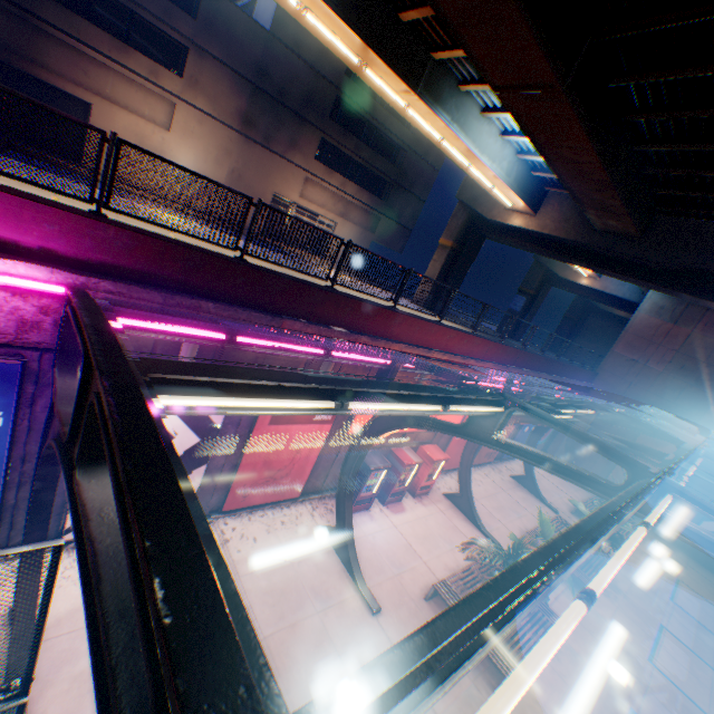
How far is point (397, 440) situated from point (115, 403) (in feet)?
41.8

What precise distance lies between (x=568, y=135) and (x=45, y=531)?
15.9 metres

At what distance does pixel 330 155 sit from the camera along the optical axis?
29.0 meters

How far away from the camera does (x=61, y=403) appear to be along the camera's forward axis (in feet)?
15.2

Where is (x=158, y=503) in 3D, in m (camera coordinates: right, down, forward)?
(-0.88, 0.65, 1.58)

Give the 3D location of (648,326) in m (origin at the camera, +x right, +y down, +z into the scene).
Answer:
(19.78, -2.08, 24.20)

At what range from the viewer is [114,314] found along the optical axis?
546 centimetres

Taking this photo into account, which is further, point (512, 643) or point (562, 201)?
point (562, 201)

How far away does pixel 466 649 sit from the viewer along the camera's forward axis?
61.2 inches

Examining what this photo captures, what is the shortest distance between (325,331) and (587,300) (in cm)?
4485

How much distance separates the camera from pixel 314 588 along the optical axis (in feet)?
31.0

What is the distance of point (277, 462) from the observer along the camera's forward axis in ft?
34.4

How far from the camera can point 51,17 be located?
17.3 m

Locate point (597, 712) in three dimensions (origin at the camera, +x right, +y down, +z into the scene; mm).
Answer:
(6461, 9549, 9594)

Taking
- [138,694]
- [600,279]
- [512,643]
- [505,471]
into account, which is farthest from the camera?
[600,279]

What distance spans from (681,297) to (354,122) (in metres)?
25.4

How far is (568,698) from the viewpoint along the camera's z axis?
960cm

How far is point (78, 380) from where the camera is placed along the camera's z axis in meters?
5.20

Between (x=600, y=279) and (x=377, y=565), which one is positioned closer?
(x=377, y=565)

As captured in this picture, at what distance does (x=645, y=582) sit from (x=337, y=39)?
2540cm

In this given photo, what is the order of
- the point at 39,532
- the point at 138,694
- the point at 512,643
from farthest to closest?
the point at 512,643, the point at 39,532, the point at 138,694

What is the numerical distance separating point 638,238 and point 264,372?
64.9 feet
